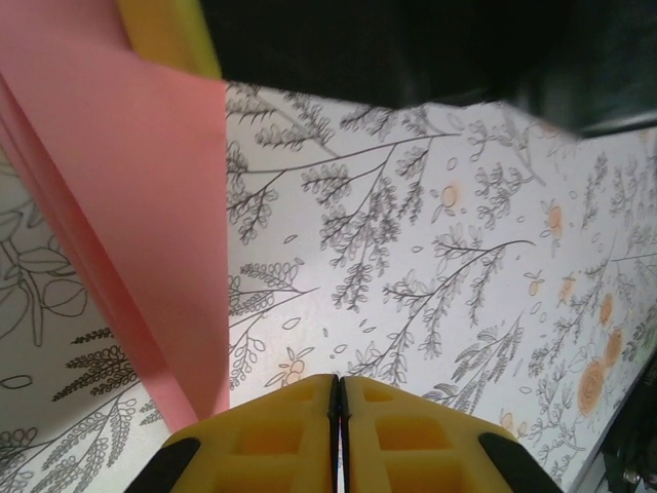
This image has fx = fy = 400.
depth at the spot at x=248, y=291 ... 12.0 centimeters
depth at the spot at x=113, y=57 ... 9.3 centimeters
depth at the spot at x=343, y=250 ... 13.9 centimeters
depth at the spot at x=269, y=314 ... 12.5 centimeters
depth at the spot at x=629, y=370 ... 32.2 centimeters
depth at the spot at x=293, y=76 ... 6.6 centimeters
